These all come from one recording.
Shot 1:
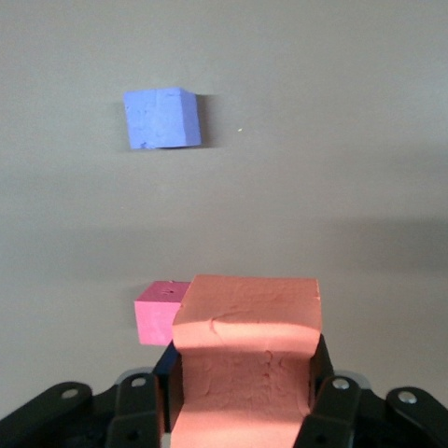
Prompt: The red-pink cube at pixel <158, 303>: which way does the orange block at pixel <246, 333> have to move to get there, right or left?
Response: Left.

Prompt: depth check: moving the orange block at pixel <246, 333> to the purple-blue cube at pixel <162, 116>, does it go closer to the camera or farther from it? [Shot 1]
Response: Farther.

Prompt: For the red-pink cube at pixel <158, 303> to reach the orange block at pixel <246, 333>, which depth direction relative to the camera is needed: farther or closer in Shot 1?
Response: Closer.

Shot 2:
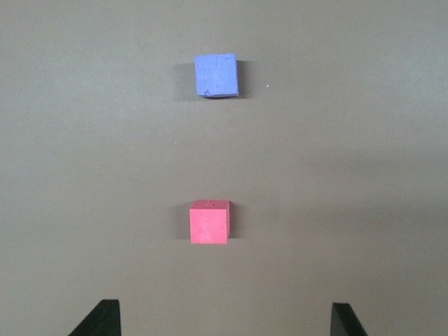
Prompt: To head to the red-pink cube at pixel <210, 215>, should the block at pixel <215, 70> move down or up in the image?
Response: Down.

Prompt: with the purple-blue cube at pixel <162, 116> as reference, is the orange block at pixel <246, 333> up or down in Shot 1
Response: Down.

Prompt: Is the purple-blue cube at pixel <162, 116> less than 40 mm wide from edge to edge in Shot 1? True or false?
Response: False.

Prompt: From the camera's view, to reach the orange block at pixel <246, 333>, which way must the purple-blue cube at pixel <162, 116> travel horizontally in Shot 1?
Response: Right.

